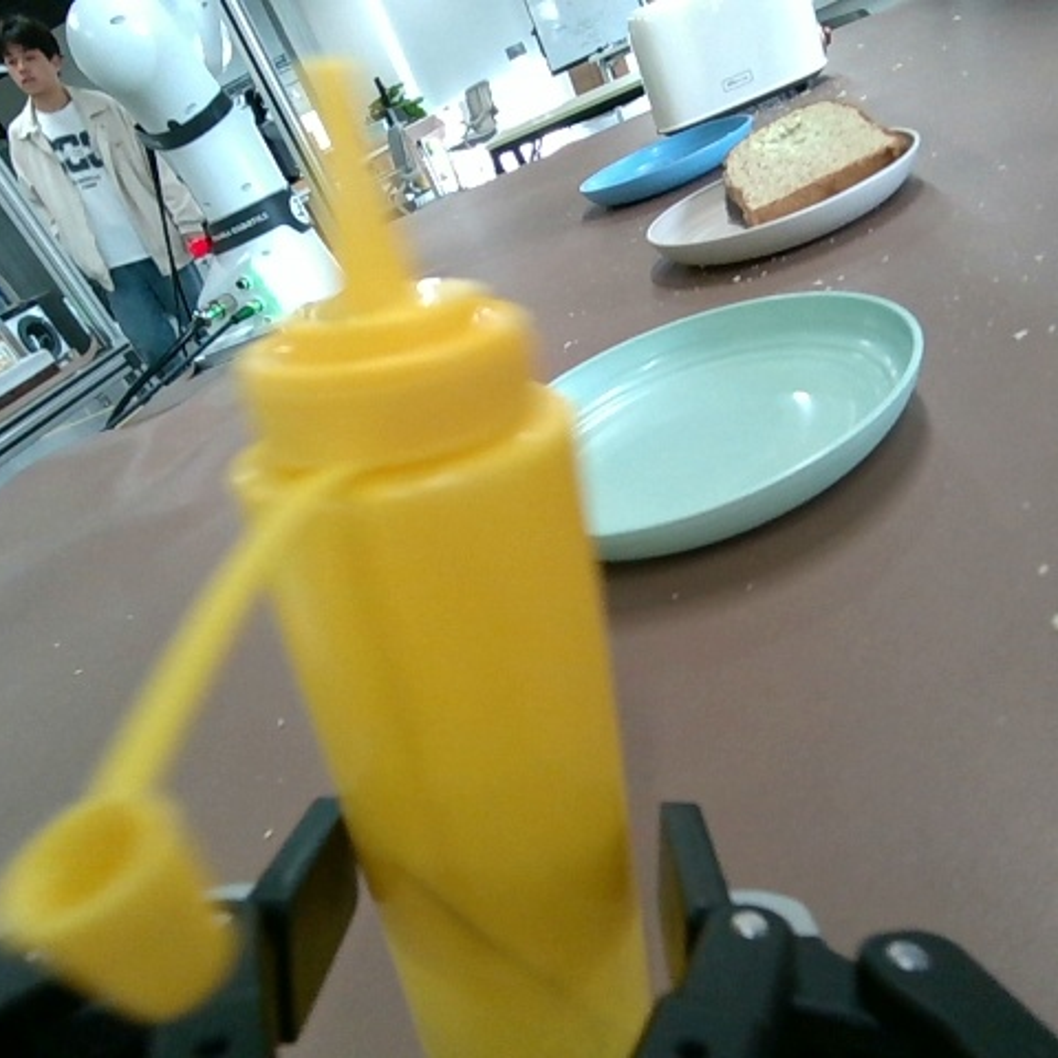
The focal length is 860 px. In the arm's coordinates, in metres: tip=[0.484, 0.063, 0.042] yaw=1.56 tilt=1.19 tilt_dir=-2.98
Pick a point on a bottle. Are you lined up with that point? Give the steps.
Bottle: at (439, 605)
Where the gripper would land, going straight down: (609, 982)
Offset right in the image ≈ 0.027 m, after correcting for the viewing angle (in raw pixels, the point is left of the landing spot)
Offset up in the image ≈ -0.033 m, after correcting for the viewing angle (in raw pixels, the point is above the landing spot)
Image right, in the arm's axes = (cos(yaw), sin(yaw)) = (cos(1.56), sin(1.56)) = (0.011, 1.000)
Image up, in the arm's axes = (-sin(yaw), cos(yaw)) = (-1.000, 0.011)
Move = offset right × image right + offset up × image up = 0.027 × (0.011, 1.000) + (-0.033) × (-1.000, 0.011) = (0.033, 0.027) m
Target = tip + move = (0.484, 0.063) + (0.033, 0.027) = (0.517, 0.090) m
Length of the move = √(0.033² + 0.027²) = 0.043 m
Lined up (within 0.02 m)? 0.043 ≥ 0.02, so no
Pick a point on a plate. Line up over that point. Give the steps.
Plate: at (724, 417)
Where the gripper would land, going straight down: (609, 982)
Offset right in the image ≈ 0.070 m
Offset up in the image ≈ 0.245 m
Image right, in the arm's axes = (cos(yaw), sin(yaw)) = (cos(1.56), sin(1.56)) = (0.011, 1.000)
Image up, in the arm's axes = (-sin(yaw), cos(yaw)) = (-1.000, 0.011)
Move = offset right × image right + offset up × image up = 0.070 × (0.011, 1.000) + 0.245 × (-1.000, 0.011) = (-0.244, 0.073) m
Target = tip + move = (0.484, 0.063) + (-0.244, 0.073) = (0.240, 0.136) m
Length of the move = √((-0.244)² + 0.073²) = 0.255 m
Already lined up (within 0.02 m)? 0.255 ≥ 0.02, so no
